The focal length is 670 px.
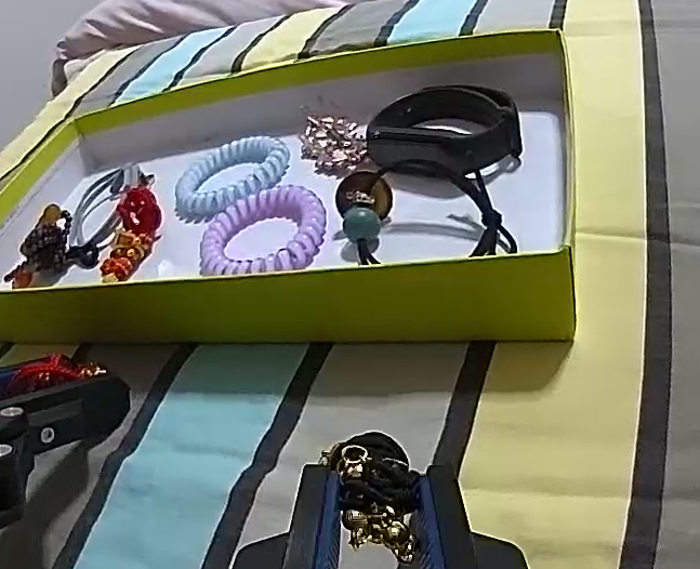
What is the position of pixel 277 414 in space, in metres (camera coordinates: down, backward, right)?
(0.039, -0.195, -0.022)

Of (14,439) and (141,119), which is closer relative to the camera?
(14,439)

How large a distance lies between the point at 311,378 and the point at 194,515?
0.180ft

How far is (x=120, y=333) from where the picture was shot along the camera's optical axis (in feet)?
0.77

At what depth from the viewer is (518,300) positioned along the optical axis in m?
0.18

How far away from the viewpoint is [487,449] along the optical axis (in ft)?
0.54

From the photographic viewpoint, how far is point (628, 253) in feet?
0.66

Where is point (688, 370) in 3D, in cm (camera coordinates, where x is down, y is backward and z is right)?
(2.2, -16.2, 9.1)

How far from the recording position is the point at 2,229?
31.4 cm

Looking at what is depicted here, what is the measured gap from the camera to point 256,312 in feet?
0.67

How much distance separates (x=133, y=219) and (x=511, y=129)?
16.3 cm

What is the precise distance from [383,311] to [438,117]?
0.13 metres

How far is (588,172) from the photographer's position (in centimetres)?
23.8

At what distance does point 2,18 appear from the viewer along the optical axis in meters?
1.24

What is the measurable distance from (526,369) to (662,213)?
0.08 m

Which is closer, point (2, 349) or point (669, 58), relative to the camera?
point (2, 349)

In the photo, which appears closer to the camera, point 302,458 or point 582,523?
point 582,523
